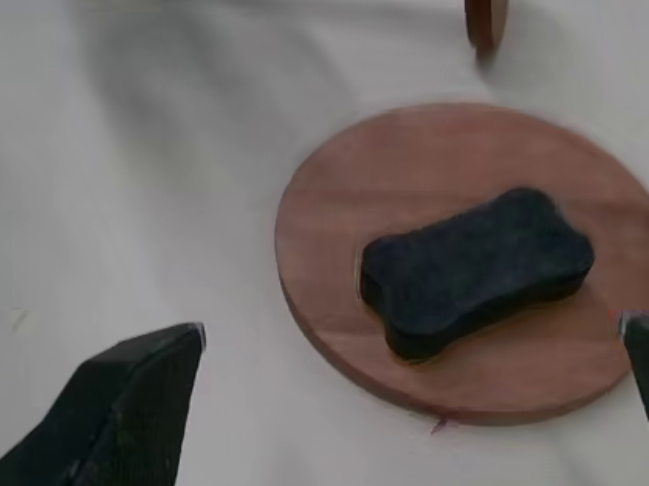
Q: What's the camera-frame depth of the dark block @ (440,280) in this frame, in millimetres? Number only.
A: 180
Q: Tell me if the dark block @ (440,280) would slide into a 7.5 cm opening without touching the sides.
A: yes
